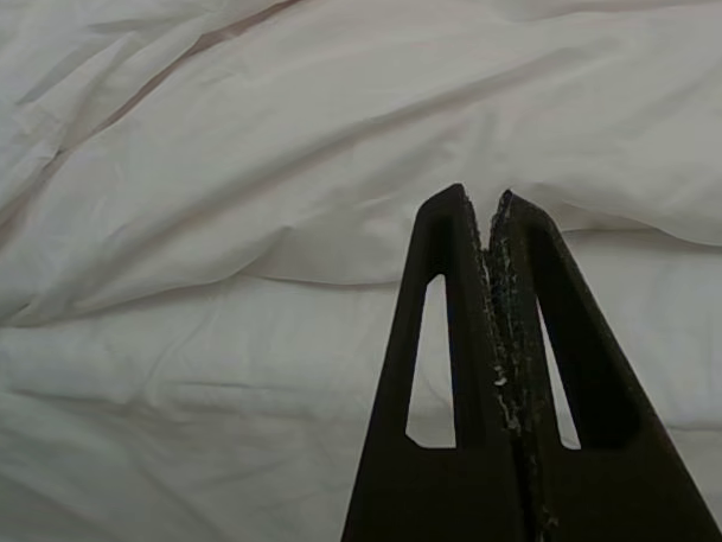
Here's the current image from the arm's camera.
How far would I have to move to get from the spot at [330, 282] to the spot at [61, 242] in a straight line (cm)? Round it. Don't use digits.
fourteen centimetres
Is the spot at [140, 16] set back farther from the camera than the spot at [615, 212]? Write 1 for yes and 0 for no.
1
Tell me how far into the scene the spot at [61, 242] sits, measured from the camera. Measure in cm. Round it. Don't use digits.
forty-two centimetres
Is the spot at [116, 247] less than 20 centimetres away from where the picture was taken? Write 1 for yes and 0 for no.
0
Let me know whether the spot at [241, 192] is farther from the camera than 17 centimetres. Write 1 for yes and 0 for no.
1
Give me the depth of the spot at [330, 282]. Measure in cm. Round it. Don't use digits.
forty-two centimetres
